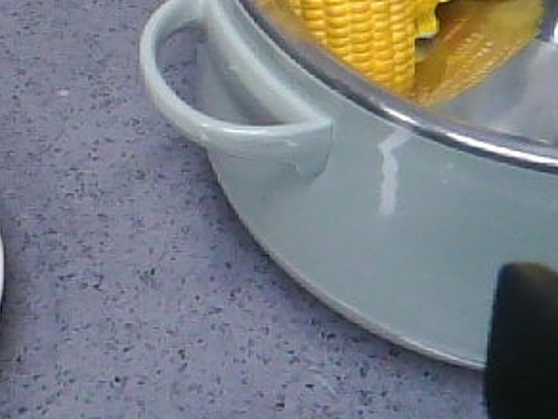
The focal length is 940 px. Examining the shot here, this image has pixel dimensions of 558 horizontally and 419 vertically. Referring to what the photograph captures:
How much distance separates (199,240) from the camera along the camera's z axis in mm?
395

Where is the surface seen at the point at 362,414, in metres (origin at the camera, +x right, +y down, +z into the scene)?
(0.029, 0.073, 0.357)

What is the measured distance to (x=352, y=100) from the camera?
0.27 m

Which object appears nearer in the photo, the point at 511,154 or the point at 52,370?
the point at 511,154

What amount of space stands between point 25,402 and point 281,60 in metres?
0.17

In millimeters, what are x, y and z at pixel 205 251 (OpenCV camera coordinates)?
(-31, 17, 391)

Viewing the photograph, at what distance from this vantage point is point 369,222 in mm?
297

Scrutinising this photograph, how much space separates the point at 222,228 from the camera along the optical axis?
399 millimetres

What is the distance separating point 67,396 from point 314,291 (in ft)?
0.32

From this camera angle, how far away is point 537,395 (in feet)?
0.34

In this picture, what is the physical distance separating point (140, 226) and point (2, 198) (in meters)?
0.06

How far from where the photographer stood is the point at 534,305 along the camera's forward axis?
0.356 ft

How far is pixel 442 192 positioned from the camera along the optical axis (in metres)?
0.27

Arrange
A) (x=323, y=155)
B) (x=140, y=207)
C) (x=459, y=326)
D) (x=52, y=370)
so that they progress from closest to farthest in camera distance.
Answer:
(x=323, y=155) → (x=459, y=326) → (x=52, y=370) → (x=140, y=207)

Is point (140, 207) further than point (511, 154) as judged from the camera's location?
Yes

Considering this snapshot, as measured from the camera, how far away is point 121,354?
36.5 centimetres

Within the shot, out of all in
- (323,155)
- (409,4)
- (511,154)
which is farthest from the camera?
(409,4)

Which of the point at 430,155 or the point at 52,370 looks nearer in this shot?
the point at 430,155

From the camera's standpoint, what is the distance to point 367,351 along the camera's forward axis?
1.214ft

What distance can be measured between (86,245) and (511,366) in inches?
11.81

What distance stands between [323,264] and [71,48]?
0.20 m

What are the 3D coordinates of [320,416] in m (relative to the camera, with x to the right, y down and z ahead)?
(0.014, 0.074, 0.356)
